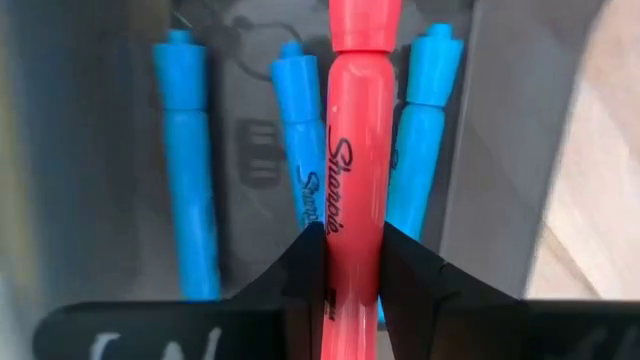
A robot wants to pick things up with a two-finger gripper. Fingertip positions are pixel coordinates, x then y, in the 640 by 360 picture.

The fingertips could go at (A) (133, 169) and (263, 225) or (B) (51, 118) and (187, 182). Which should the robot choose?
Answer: A

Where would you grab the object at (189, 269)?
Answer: [[152, 168], [240, 169]]

